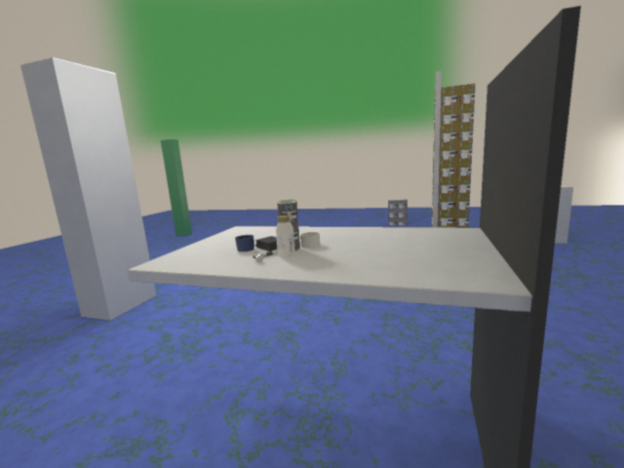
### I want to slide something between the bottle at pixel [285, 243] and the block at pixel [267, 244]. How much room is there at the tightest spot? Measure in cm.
4 centimetres

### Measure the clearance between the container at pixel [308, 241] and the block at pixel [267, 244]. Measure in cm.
4 centimetres

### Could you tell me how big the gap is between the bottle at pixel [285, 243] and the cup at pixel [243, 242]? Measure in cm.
10 centimetres

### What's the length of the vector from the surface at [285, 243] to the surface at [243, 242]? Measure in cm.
14 centimetres

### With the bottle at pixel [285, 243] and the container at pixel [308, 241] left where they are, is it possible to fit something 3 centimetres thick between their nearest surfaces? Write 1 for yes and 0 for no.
1

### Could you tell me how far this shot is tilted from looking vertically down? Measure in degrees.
77°

